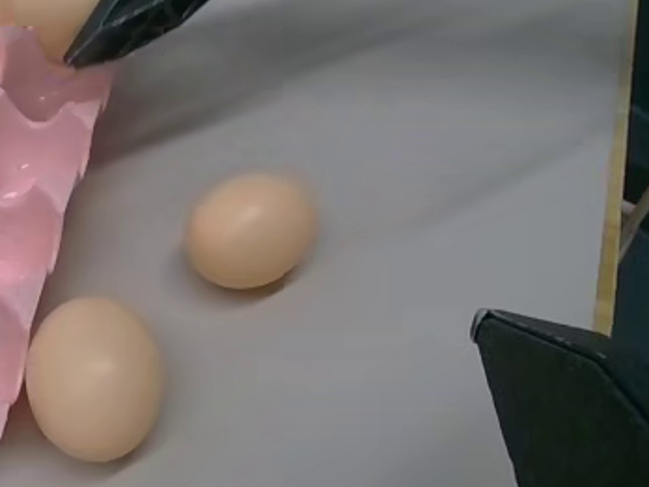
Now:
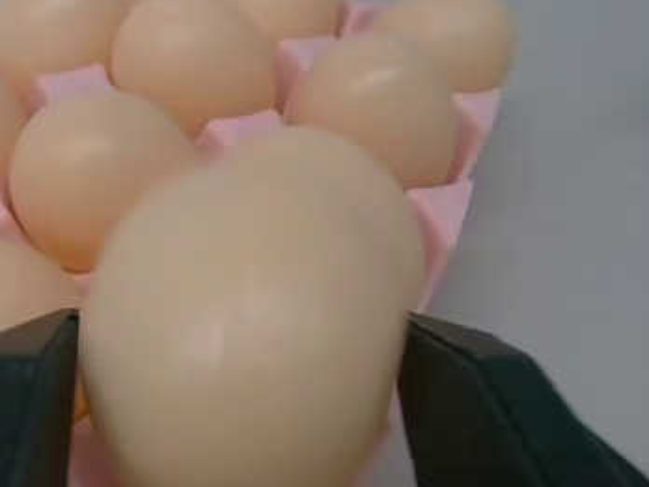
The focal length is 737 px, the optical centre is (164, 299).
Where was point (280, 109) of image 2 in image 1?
out of view
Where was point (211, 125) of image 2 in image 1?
out of view
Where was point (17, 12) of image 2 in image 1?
out of view
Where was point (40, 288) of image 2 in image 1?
out of view
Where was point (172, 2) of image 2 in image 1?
out of view
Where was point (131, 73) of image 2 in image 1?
out of view
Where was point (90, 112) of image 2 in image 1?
out of view
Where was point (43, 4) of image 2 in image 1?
out of view
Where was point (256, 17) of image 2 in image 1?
out of view
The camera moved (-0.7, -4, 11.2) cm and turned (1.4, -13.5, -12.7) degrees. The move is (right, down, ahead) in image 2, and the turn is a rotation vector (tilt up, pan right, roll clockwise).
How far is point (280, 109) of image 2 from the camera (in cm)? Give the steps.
Match in image 1: out of view, so can't triangulate
Depth ≈ 17.9 cm
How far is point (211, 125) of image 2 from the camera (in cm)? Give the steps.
Match in image 1: out of view, so can't triangulate
Depth ≈ 15.9 cm
